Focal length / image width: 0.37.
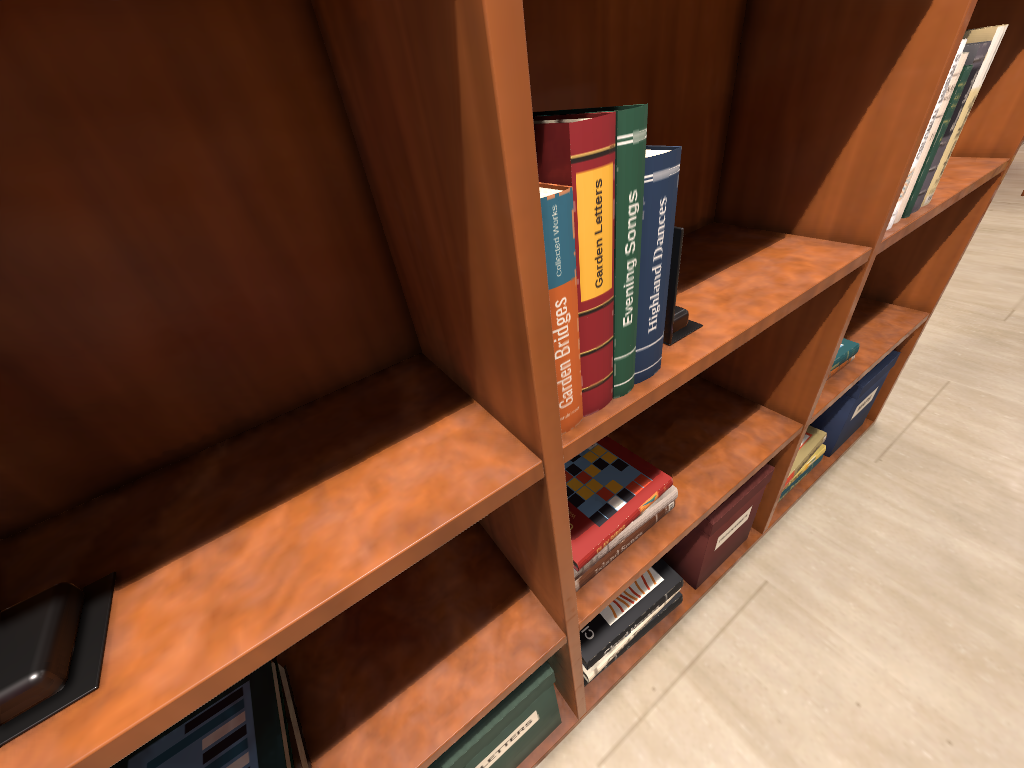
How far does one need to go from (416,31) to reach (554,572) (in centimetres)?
56.3

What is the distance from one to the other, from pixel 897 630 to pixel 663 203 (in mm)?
1222

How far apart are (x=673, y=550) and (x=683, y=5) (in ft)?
3.661

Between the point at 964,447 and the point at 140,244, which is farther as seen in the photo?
the point at 964,447

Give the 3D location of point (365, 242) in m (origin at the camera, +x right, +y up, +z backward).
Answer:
(-0.178, 0.172, -0.496)

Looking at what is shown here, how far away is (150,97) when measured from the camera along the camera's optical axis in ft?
1.141

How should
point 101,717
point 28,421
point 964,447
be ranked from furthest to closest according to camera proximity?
point 964,447 > point 28,421 > point 101,717

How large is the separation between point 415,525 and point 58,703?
10.21 inches

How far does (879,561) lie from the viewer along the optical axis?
108.7 cm

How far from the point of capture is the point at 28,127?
319 millimetres

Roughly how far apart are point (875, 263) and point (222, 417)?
5.510 feet

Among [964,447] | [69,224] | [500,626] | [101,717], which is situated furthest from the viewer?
[964,447]

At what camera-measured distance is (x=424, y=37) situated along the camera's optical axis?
25.7cm

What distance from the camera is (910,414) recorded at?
146.9 cm

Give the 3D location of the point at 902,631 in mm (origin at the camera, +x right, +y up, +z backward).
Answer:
(915, -580, -957)

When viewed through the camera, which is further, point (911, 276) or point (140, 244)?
point (911, 276)

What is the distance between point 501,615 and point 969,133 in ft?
4.987

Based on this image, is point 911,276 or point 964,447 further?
point 964,447

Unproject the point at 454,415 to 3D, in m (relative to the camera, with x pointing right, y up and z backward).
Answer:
(-0.067, -0.037, -0.477)

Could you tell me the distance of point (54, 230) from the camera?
34.9 centimetres

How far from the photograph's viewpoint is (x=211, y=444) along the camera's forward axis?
49.5 centimetres

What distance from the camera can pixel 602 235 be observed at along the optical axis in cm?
34.0

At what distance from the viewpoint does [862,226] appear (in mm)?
677
